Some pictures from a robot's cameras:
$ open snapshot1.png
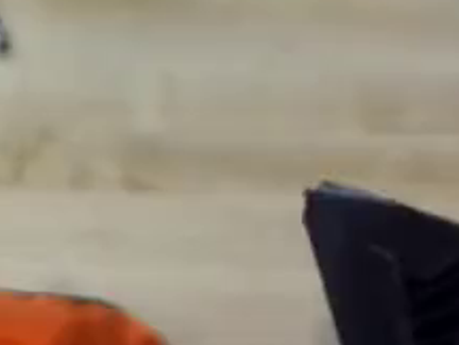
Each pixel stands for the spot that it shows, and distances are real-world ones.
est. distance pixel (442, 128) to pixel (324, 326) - 6.0 inches.
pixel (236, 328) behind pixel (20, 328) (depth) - 3.6 inches.
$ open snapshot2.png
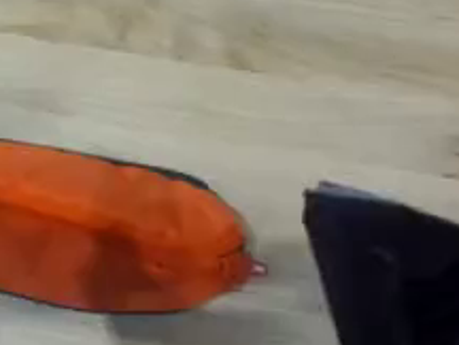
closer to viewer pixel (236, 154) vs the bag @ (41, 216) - The bag @ (41, 216).
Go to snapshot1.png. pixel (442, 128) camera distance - 20.4 inches.
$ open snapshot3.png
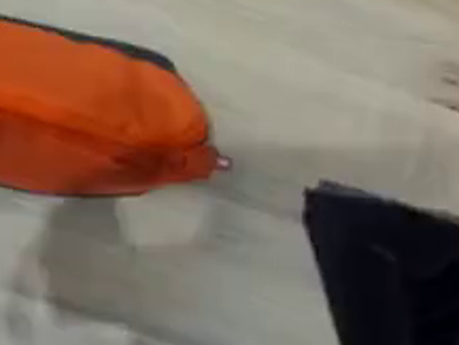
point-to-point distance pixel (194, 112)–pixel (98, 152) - 2.2 inches.
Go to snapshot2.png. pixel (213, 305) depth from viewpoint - 18.2 inches.
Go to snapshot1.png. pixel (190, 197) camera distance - 19.0 inches.
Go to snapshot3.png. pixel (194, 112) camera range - 15.2 inches.
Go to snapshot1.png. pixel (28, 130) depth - 19.2 inches.
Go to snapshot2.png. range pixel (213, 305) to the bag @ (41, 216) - 5.3 inches.
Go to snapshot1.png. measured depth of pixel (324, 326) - 18.1 inches.
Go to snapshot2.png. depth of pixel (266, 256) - 18.4 inches.
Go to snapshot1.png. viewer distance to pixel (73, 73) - 19.9 inches.
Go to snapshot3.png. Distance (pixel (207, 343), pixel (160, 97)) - 6.0 inches.
